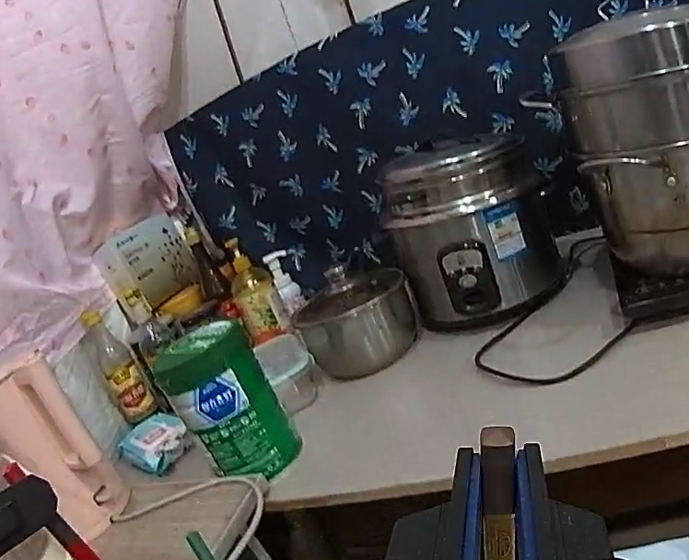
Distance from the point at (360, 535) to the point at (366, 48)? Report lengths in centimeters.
82.6 centimeters
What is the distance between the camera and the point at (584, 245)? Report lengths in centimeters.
97.5 centimeters
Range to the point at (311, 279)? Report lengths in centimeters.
125.6 centimeters
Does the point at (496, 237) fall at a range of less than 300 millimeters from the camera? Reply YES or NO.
NO
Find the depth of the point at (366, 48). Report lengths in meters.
1.004 meters
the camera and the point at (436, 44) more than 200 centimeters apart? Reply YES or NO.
NO
